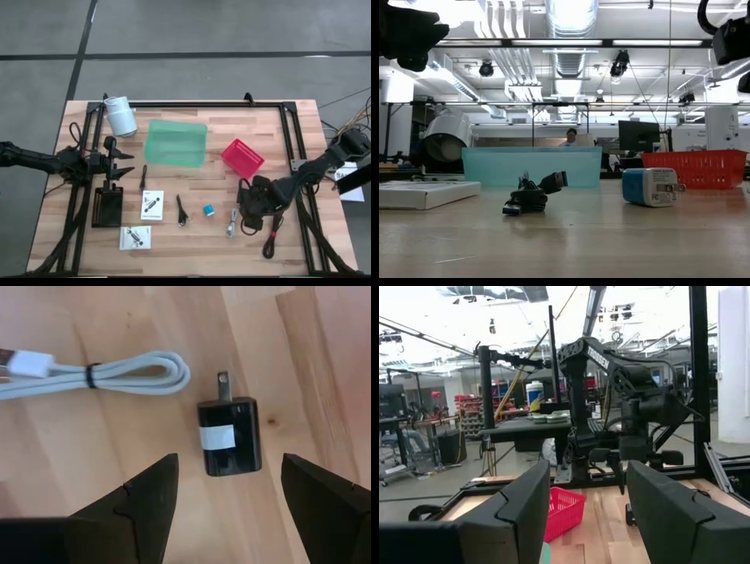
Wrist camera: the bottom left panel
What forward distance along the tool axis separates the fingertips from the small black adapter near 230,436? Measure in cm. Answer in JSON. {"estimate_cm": 3.6}
